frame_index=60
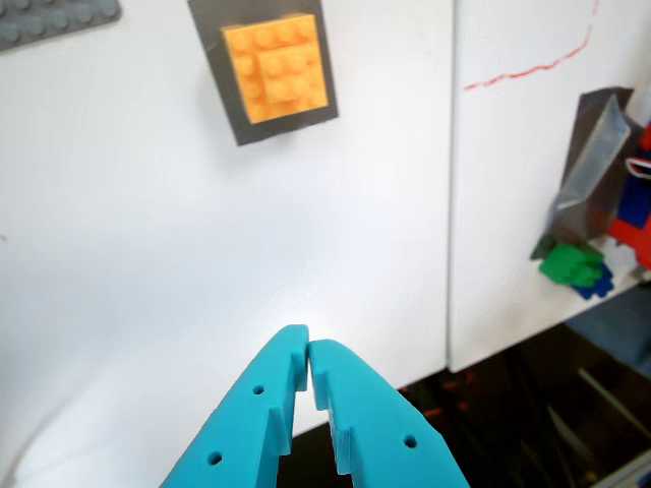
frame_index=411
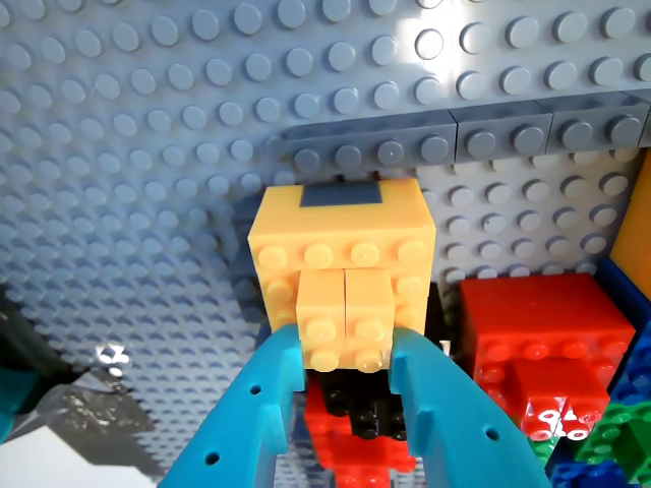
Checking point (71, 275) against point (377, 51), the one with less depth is point (377, 51).
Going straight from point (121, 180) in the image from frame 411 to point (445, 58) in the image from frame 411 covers 7 centimetres.
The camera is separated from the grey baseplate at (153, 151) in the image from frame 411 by 8 centimetres.
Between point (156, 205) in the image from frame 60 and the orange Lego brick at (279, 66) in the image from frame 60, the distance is 8 centimetres.
